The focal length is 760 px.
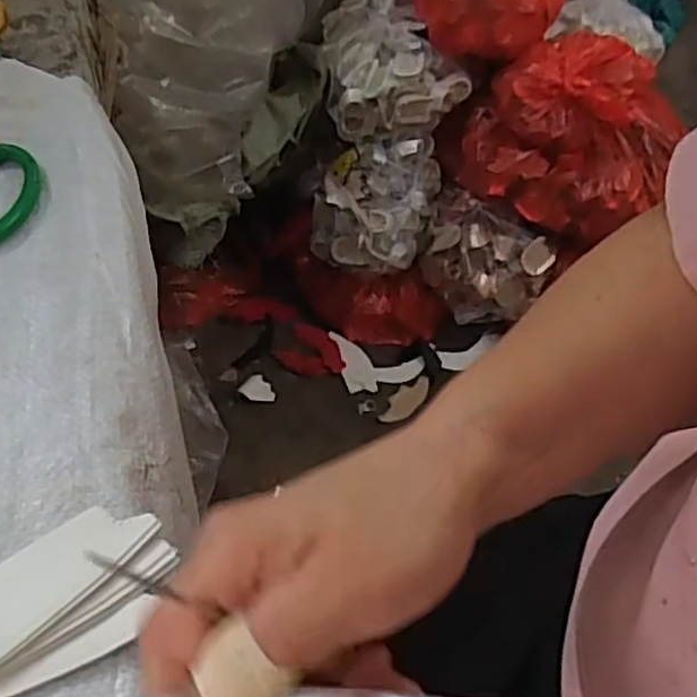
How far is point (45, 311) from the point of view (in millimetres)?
366

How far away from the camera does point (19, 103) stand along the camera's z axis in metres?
0.44

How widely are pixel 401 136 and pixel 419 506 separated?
979 mm

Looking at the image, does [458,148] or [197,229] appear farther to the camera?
[458,148]

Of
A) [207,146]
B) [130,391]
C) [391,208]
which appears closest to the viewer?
[130,391]

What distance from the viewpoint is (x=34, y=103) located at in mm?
445

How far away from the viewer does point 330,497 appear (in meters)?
0.22

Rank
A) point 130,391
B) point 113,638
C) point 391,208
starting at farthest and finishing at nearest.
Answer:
point 391,208, point 130,391, point 113,638

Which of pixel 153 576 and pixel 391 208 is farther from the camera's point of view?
pixel 391 208

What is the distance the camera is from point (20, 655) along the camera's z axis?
0.27 metres

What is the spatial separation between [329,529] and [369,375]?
3.325 ft

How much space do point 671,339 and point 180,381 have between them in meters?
0.84

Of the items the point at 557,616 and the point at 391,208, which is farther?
the point at 391,208

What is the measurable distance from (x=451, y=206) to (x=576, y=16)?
0.34m

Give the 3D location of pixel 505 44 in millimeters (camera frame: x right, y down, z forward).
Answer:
(212, -419, 1068)

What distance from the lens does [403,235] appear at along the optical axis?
1.17m

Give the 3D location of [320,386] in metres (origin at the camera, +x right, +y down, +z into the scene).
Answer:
(-0.048, 0.060, 1.198)

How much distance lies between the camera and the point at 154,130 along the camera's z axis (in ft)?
3.17

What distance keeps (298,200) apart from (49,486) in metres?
1.01

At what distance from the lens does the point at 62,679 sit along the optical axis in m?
0.27

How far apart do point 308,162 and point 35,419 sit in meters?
0.95

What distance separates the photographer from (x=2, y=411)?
33.2 cm

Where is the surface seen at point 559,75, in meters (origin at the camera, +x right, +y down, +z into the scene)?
(0.277, -0.365, 1.042)
